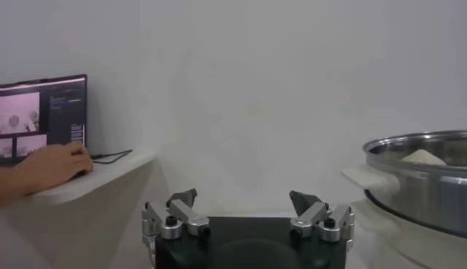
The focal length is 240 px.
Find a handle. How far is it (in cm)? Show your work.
Location: (372, 179)
Edge pixels: (345, 169), (399, 190)
Size in pixels = sqrt((399 - 345)^2 + (190 - 169)^2) = 58 px
Actual size ≈ 8.3 cm
Distance = focal length * actual size / size in pixels = 240 * 8.3 / 58 = 34.3 cm
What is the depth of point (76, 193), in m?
0.401
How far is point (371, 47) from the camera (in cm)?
63.2
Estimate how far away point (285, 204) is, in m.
0.693
